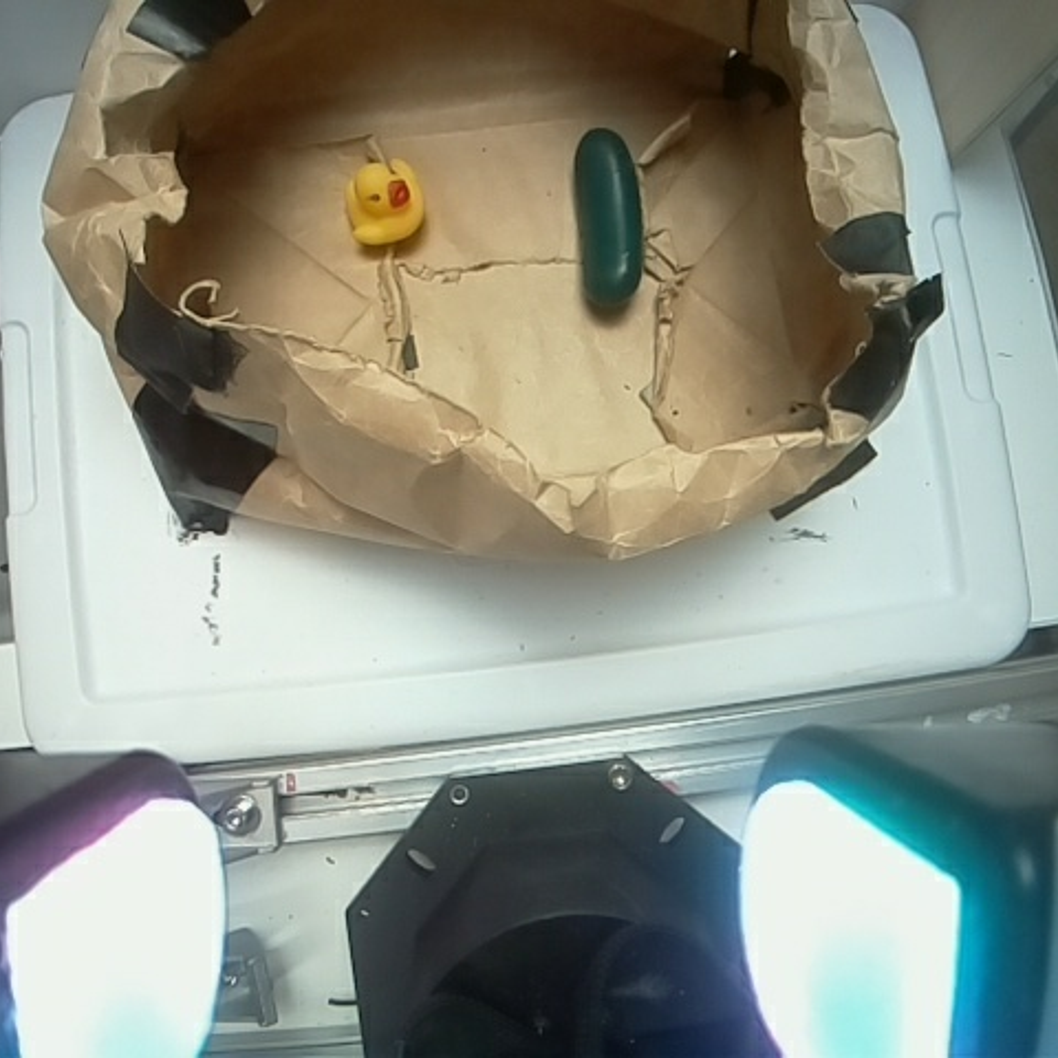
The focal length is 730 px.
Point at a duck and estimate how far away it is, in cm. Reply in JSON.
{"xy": [386, 201], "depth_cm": 28.9}
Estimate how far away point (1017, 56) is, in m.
0.232
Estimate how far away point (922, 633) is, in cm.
28.3
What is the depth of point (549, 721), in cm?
28.7
